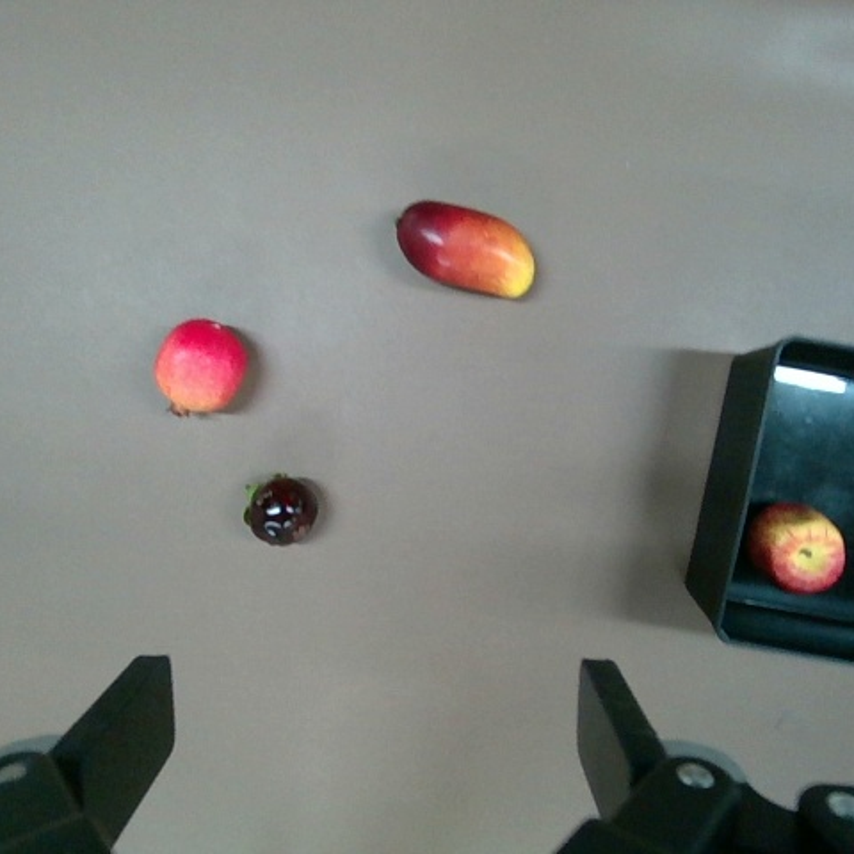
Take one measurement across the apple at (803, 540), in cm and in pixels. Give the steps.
Real span: about 6.9 cm
Edges: (770, 579), (825, 516)
Apparent span = sqrt((825 - 770)^2 + (579 - 516)^2) = 84 px
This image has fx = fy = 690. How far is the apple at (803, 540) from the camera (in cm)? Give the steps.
Depth = focal length * real span / apparent span = 690 * 6.9 / 84 = 56.7 cm
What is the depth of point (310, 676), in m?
0.657
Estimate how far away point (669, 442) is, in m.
0.620
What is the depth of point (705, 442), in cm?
61.9
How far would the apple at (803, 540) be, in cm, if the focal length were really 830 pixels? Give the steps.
Depth = focal length * real span / apparent span = 830 * 6.9 / 84 = 68.2 cm
